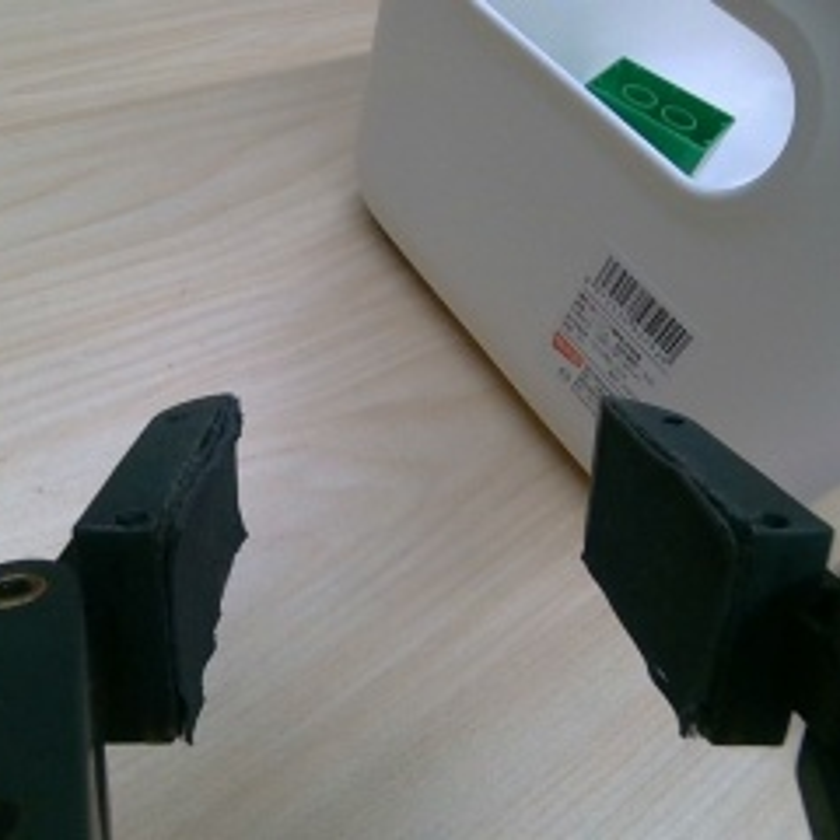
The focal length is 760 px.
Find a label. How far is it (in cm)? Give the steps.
Pixel: (617, 341)
Edge pixels: (571, 303), (660, 387)
Apparent size = sqrt((660 - 571)^2 + (387 - 303)^2) = 122 px
Actual size ≈ 2.7 cm
Depth = focal length * actual size / apparent size = 760 * 2.7 / 122 = 16.8 cm
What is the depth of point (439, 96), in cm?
18.2
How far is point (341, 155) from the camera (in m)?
0.264
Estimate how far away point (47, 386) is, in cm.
18.8
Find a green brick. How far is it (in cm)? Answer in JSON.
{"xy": [680, 124], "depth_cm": 26.5}
